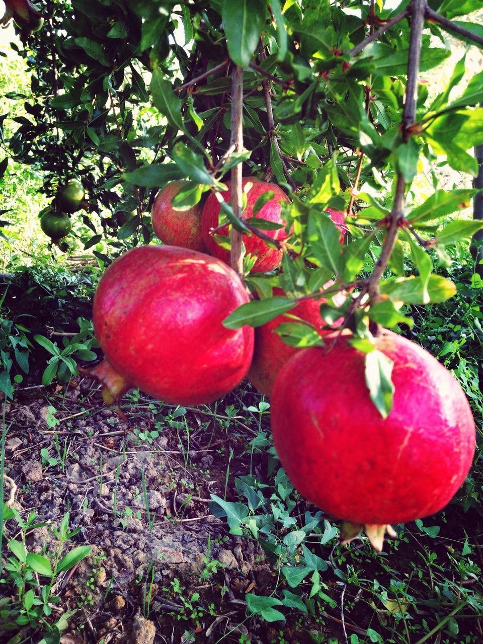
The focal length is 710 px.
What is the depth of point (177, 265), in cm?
39.9
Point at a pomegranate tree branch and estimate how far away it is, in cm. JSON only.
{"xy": [237, 167], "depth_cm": 41.4}
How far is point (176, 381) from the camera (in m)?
0.394
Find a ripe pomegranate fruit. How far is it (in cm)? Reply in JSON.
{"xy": [370, 443], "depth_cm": 32.8}
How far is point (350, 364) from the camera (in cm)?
34.2
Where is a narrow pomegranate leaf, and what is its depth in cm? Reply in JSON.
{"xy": [416, 290], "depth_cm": 35.2}
